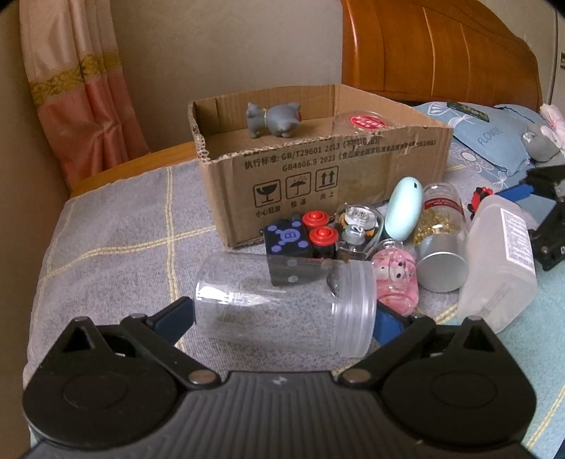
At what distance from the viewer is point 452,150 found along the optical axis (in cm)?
59.4

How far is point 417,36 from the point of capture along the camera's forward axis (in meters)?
0.637

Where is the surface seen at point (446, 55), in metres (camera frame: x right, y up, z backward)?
(0.658, 0.723, -0.694)

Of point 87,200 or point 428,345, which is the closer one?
point 428,345

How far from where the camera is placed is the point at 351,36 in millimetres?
624

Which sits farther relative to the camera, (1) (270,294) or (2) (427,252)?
(2) (427,252)

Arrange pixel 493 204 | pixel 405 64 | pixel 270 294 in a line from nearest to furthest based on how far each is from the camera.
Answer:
pixel 270 294, pixel 493 204, pixel 405 64

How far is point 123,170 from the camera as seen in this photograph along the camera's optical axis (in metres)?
0.334

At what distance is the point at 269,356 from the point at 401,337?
88 mm

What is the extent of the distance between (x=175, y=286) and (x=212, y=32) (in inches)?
32.82

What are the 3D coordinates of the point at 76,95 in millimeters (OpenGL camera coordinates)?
(-427, 298, -364)

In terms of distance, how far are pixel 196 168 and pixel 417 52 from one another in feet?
2.969

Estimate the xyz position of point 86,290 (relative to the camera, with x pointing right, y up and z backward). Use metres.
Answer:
(-0.159, -0.043, -0.170)

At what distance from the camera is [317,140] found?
0.561 ft

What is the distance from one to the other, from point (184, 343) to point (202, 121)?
1.038 feet

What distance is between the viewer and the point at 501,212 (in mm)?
134

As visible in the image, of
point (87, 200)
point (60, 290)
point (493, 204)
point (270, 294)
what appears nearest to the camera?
point (270, 294)

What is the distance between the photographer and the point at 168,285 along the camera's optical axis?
0.595 ft

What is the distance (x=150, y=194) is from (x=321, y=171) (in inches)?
7.61

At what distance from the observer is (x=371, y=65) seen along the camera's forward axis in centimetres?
66.9

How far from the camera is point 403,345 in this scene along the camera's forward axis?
7.2 cm

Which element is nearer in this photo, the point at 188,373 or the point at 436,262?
the point at 188,373

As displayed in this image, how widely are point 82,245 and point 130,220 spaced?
5.9 cm
